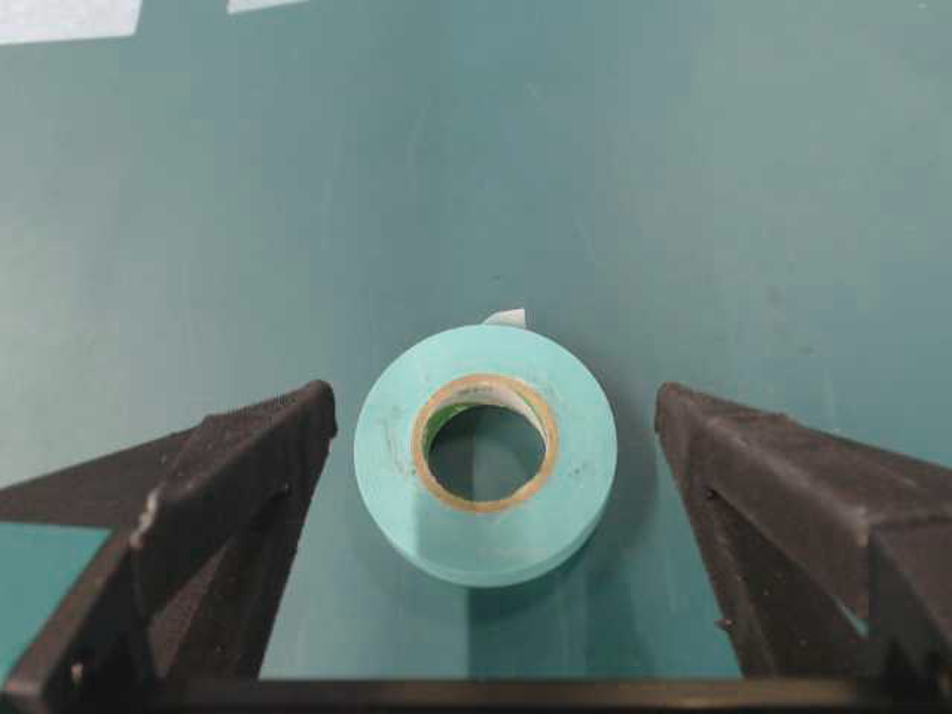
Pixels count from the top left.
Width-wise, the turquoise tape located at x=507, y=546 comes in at 5.2 centimetres.
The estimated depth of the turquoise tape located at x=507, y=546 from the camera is 18.6 centimetres.
